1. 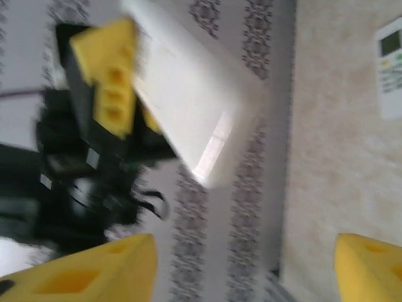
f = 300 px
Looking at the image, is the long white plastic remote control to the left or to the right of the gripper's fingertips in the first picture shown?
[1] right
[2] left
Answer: [1]
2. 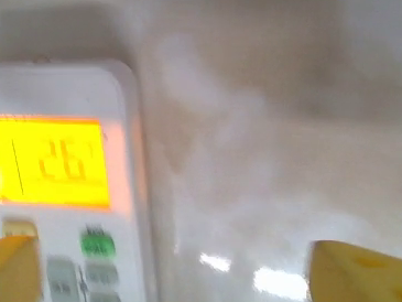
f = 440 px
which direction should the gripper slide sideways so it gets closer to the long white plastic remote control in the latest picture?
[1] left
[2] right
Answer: [1]
